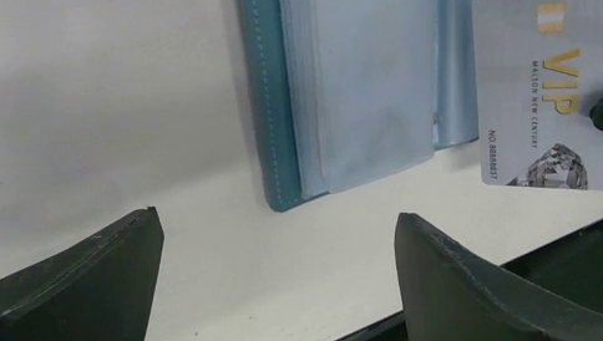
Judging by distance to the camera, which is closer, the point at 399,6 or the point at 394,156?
the point at 399,6

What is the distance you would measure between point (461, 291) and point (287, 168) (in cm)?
12.1

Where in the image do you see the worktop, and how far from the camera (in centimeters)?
(10, 5), 14.6 centimeters

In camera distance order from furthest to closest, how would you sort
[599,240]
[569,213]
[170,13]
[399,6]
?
[599,240] → [569,213] → [399,6] → [170,13]

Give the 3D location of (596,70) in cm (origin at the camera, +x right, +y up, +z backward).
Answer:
(10.8, 3.7, -19.8)

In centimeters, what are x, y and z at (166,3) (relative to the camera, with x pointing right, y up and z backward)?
(-4.2, 5.2, -16.6)

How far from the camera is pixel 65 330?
8.8cm

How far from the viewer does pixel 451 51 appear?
0.709ft

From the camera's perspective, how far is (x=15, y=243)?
170 mm

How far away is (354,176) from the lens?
8.32 inches

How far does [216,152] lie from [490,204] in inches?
6.30

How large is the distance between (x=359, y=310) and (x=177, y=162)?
4.95 inches

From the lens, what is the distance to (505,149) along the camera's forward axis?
222 millimetres

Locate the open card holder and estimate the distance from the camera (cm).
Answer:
(359, 41), 19.3 cm

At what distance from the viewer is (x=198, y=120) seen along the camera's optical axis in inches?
7.31

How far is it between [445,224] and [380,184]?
0.053 metres

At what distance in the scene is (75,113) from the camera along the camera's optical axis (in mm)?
165

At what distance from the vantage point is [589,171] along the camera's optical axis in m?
0.218

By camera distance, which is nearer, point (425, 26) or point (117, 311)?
point (117, 311)
